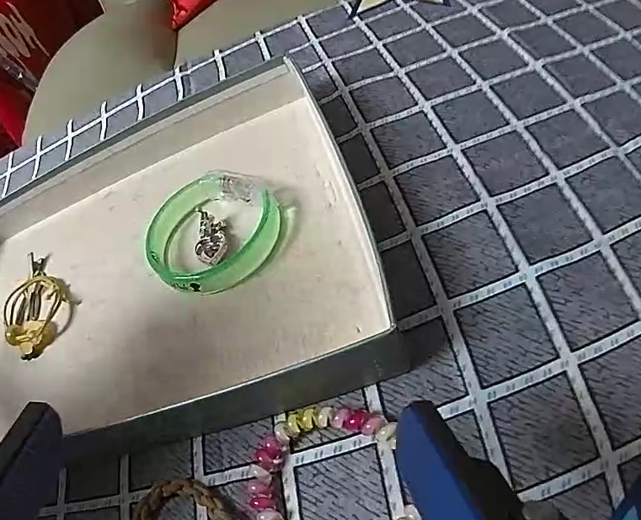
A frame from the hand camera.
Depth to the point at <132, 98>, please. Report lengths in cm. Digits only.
42.6
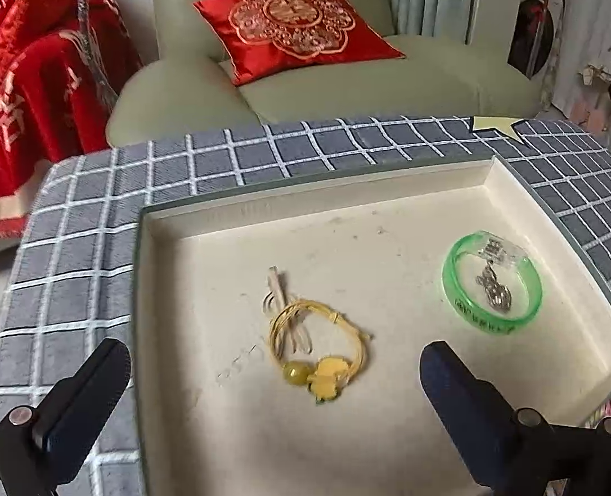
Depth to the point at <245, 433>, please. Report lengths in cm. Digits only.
14.9
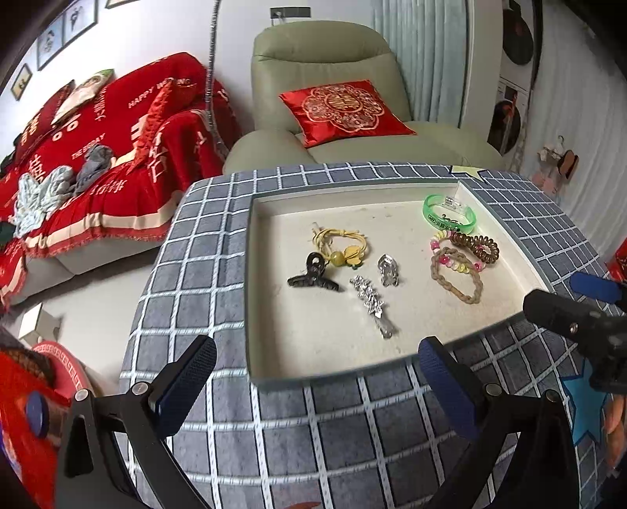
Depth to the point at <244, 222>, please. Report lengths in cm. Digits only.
29.1
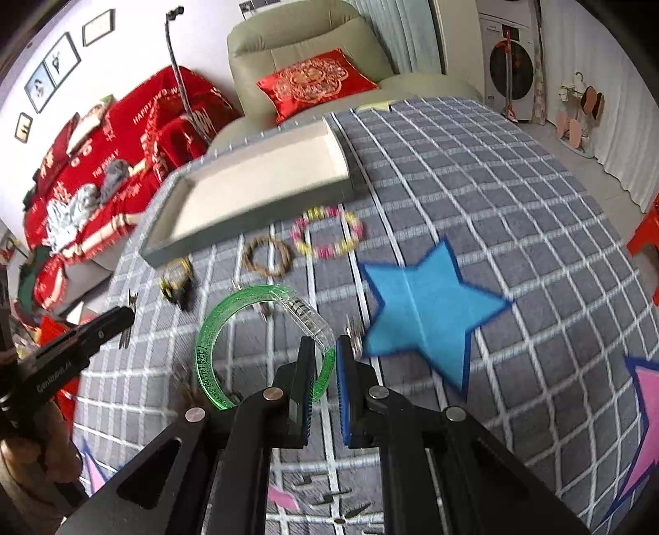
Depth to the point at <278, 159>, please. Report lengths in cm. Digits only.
36.7
